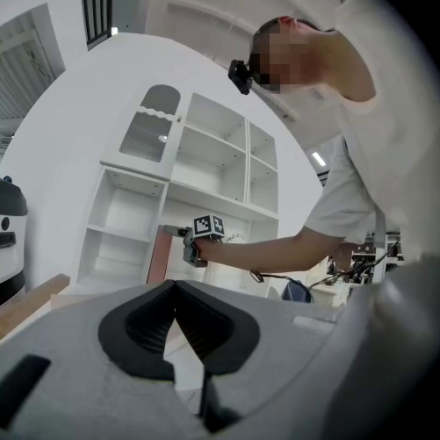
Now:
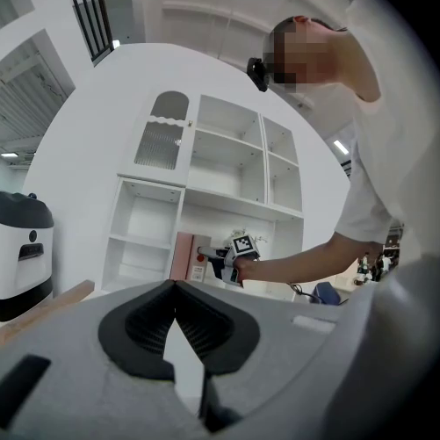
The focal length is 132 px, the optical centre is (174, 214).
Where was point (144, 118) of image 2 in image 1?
[133, 107]
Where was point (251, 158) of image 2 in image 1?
[234, 160]
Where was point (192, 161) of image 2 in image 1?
[178, 156]
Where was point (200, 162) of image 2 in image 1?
[185, 158]
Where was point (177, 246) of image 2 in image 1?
[158, 240]
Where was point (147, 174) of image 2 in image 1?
[132, 164]
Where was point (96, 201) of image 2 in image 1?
[74, 190]
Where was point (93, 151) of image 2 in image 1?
[76, 137]
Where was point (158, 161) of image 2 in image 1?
[144, 152]
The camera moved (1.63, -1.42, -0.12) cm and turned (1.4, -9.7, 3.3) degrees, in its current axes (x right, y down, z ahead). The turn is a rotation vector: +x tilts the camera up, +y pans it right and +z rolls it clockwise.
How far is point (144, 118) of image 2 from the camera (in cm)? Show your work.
In image 1: (133, 107)
Lens distortion: too large to triangulate
Depth by eye ≈ 57.8 cm
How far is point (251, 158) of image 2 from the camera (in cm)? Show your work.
In image 1: (234, 160)
Lens distortion: too large to triangulate
Depth by eye ≈ 69.9 cm
